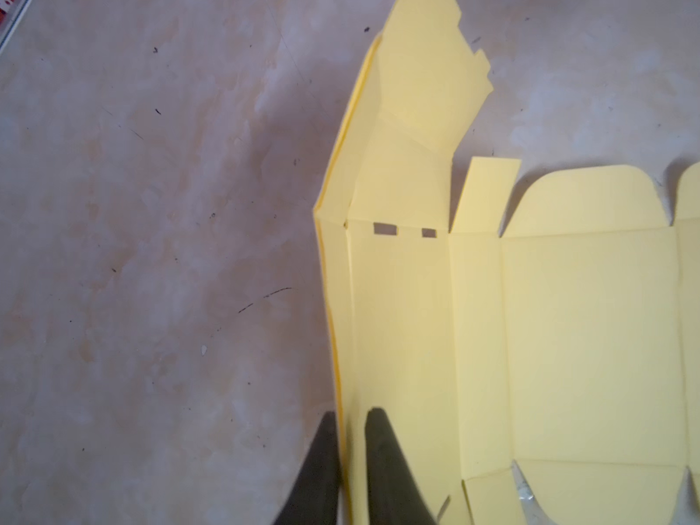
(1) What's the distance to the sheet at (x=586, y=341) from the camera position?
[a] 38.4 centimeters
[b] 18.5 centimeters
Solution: b
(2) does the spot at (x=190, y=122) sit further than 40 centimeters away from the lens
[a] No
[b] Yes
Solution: a
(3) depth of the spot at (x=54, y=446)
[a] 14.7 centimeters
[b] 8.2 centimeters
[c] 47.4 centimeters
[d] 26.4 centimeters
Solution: d
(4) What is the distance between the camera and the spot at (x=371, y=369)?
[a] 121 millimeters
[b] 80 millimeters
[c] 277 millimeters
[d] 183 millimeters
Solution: a
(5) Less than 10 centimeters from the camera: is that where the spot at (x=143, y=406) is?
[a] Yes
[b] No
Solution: b
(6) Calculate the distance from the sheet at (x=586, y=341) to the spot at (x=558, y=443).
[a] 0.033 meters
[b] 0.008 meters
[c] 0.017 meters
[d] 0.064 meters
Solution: d
